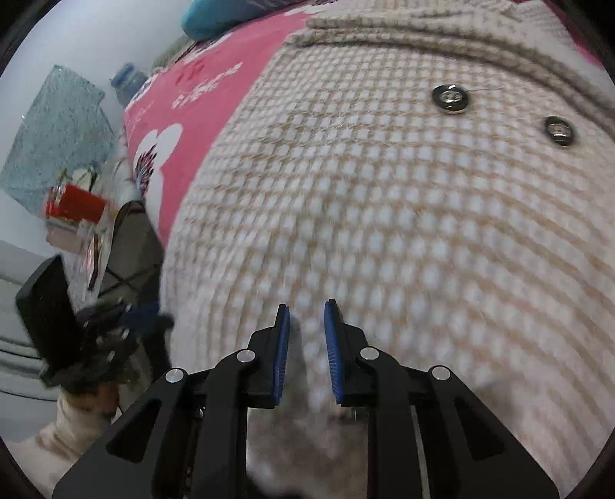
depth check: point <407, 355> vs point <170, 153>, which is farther Point <170, 153>
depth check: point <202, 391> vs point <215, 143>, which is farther Point <215, 143>
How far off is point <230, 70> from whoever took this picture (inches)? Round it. 11 inches
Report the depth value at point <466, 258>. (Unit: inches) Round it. 4 inches
